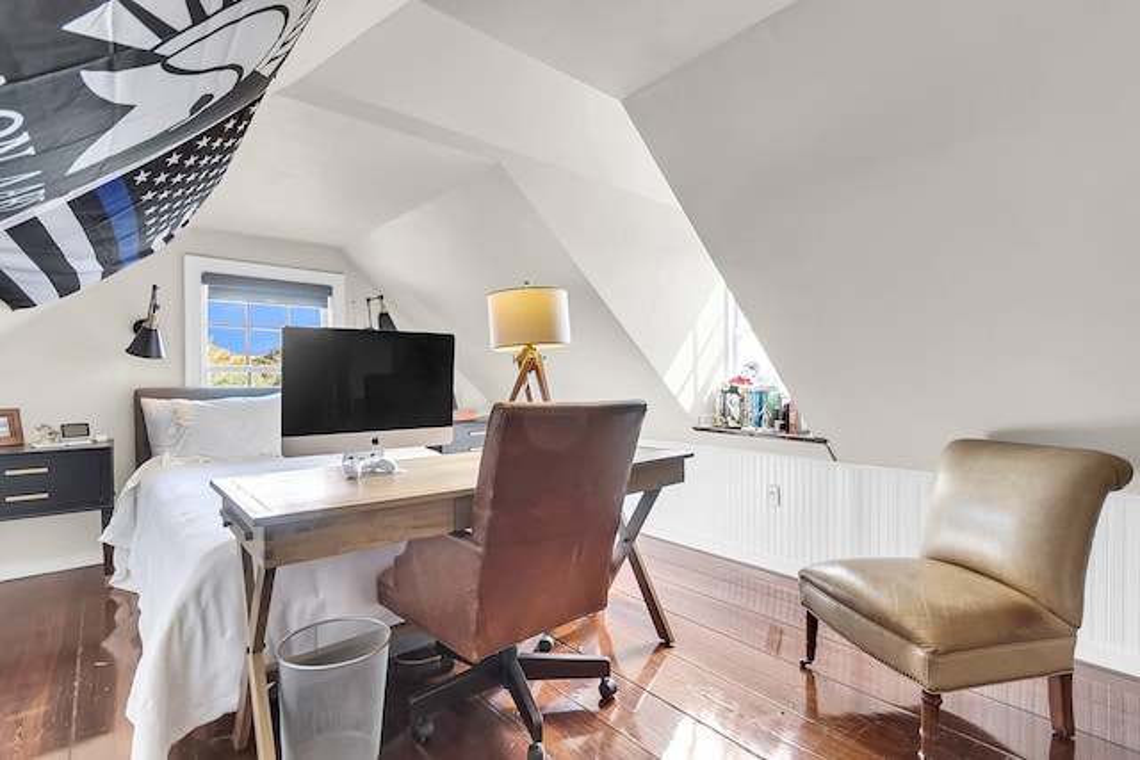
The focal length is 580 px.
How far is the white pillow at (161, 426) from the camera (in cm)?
334.6
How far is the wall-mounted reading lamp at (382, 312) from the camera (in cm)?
435.4
